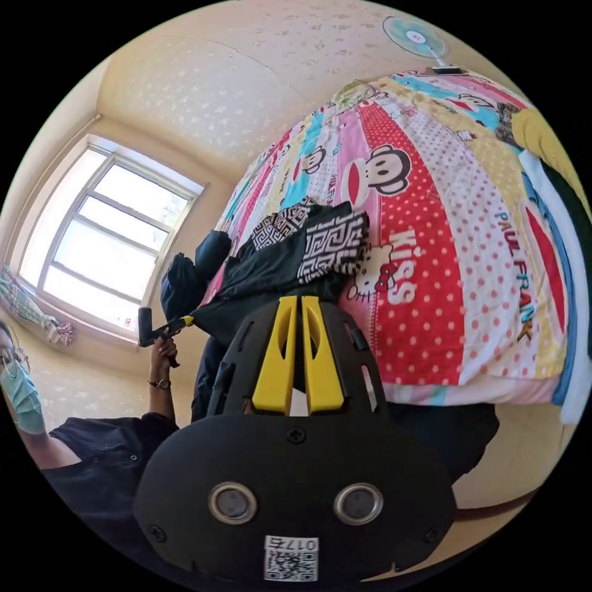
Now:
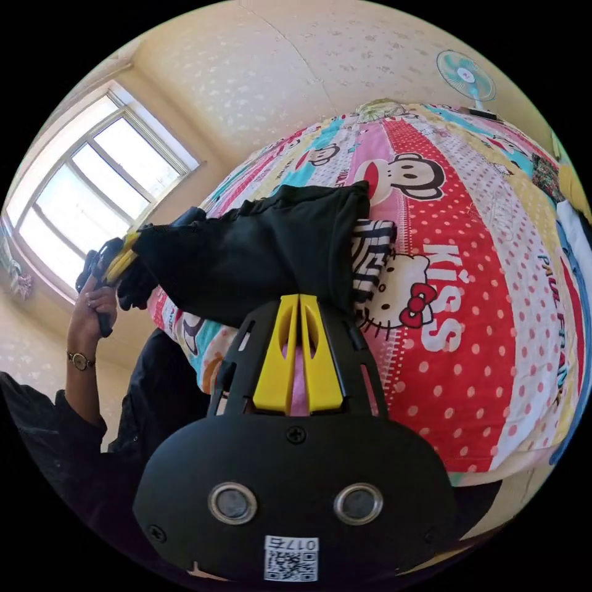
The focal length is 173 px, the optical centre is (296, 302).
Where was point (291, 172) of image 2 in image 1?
[291, 183]
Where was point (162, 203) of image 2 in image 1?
[180, 231]
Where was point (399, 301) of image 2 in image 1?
[373, 278]
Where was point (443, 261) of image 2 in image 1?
[402, 244]
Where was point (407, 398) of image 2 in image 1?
[384, 333]
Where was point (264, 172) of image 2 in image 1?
[267, 185]
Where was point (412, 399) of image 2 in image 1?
[387, 334]
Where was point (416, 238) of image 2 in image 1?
[384, 231]
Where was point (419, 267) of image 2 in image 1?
[385, 253]
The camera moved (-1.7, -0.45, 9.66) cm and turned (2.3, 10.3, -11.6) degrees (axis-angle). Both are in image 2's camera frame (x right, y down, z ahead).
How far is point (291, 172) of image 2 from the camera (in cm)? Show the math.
Same point in image 1: (291, 183)
Lens distortion: too large to triangulate
Depth by eye ~ 42.7 cm
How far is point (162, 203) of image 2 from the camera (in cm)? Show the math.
Same point in image 1: (180, 231)
Lens distortion: too large to triangulate
Depth by eye ~ 104.8 cm
